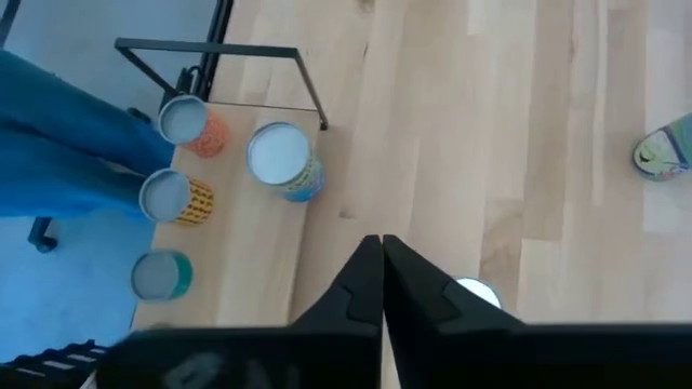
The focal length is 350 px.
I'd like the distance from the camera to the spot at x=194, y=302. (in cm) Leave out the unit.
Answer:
43.4
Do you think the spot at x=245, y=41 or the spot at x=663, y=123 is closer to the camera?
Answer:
spot at x=663, y=123
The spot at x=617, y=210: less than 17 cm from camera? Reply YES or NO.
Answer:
NO.
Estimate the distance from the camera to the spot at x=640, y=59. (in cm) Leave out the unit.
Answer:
46.8
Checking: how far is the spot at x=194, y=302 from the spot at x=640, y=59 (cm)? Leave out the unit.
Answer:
67.1
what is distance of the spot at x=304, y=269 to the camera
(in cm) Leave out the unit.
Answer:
46.8
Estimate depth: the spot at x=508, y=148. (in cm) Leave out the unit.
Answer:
46.7
